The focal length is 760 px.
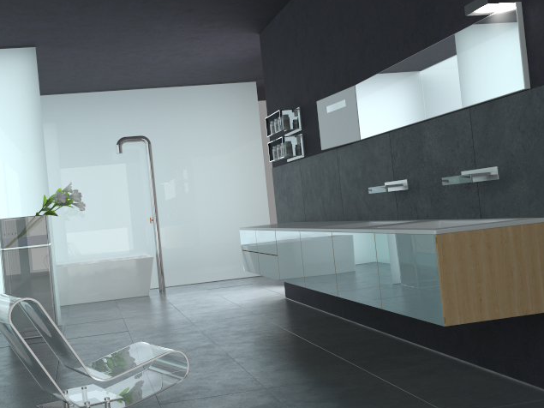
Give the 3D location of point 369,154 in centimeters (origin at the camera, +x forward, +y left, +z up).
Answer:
(720, -92, 46)

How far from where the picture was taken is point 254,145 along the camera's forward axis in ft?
48.4

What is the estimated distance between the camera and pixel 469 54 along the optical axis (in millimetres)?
5226

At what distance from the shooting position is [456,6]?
5.42 meters

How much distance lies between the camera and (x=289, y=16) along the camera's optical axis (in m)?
9.32

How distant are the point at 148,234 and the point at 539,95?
1047 centimetres

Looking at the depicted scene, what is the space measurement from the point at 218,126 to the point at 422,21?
8.92 m

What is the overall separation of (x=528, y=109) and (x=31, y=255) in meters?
6.55

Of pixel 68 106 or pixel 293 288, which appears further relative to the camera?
pixel 68 106

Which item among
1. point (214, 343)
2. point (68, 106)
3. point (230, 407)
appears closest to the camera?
point (230, 407)

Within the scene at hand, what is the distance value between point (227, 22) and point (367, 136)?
364 centimetres

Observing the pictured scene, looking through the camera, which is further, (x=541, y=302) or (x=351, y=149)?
(x=351, y=149)

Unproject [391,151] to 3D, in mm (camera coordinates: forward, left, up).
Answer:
(6713, -1042, 463)

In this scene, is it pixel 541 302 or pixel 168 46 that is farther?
pixel 168 46

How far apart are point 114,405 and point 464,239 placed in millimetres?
2700

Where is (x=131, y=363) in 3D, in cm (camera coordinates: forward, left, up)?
(548, 102, -115)

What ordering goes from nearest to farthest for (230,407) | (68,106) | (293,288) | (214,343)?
(230,407) < (214,343) < (293,288) < (68,106)

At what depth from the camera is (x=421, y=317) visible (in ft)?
15.5

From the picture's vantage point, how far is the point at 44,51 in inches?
413

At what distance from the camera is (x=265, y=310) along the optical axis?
383 inches

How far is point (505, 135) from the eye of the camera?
4.93 m

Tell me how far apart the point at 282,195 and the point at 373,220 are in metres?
3.30

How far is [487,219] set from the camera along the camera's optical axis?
518 centimetres
